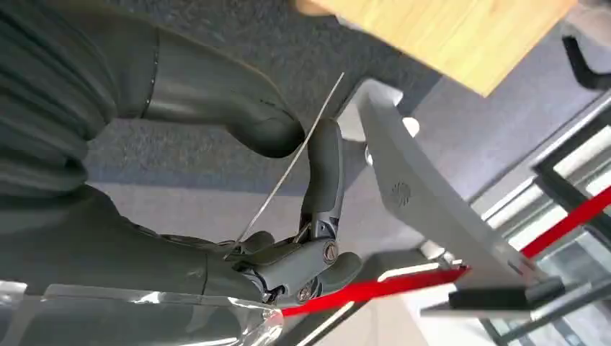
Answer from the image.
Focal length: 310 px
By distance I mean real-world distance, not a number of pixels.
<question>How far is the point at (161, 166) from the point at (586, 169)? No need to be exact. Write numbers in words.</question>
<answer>three hundred sixty-five centimetres</answer>
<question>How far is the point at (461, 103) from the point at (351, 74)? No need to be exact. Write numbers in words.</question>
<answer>ninety-one centimetres</answer>
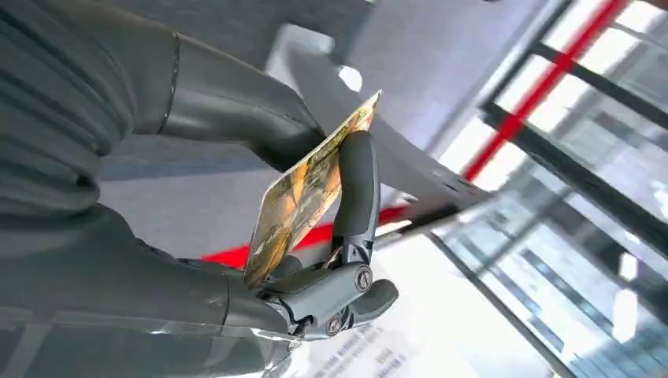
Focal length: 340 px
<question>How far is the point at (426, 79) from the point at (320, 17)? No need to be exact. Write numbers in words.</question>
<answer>one hundred twenty-five centimetres</answer>
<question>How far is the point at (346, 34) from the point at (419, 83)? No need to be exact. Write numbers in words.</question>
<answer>ninety-eight centimetres</answer>
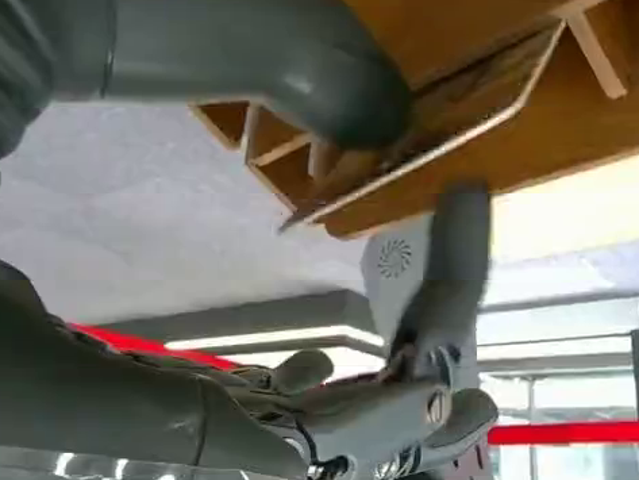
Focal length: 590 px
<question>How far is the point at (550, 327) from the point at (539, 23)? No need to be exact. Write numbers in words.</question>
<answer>three hundred eighty-five centimetres</answer>
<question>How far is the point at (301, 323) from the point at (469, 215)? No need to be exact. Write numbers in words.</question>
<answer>three hundred fifty-two centimetres</answer>
